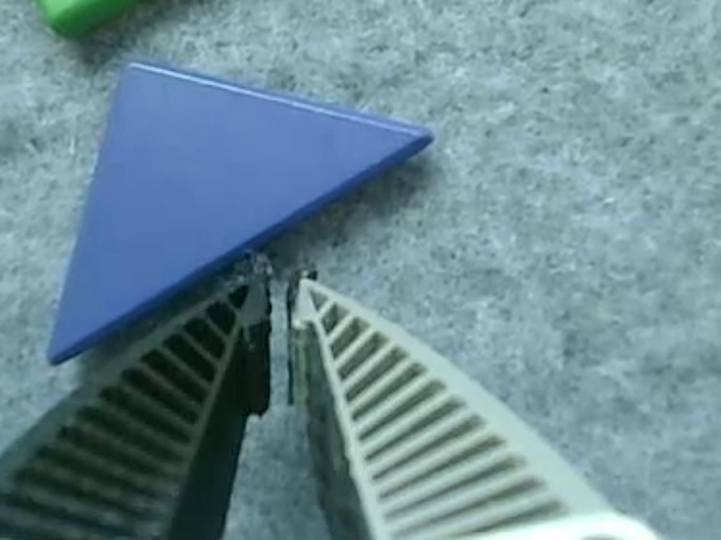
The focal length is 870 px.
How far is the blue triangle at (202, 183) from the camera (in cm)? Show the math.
Actual size: about 3.3 cm
Opposite edges: (131, 62), (244, 253)
Apparent size = sqrt((244 - 131)^2 + (253 - 62)^2) = 222 px
Distance from the camera = focal length * actual size / apparent size = 870 * 3.3 / 222 = 12.9 cm
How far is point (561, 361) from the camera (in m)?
0.129
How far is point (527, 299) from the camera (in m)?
0.131
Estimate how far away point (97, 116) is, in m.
0.140
